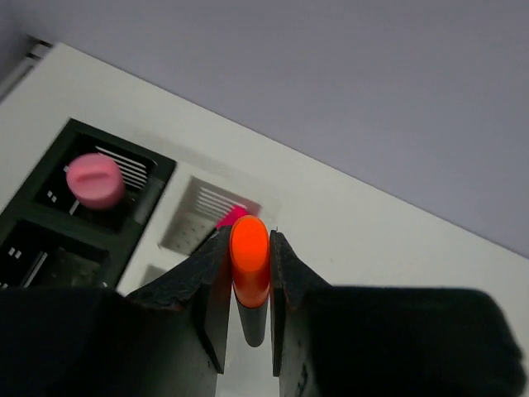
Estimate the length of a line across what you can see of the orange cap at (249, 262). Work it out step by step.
Physical span: about 3.8 cm
Edges: (248, 215), (251, 307)
Span in pixels = sqrt((251 - 248)^2 + (307 - 215)^2) = 92 px
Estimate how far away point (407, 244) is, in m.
0.51
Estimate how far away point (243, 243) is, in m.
0.12
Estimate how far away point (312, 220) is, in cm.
47.8
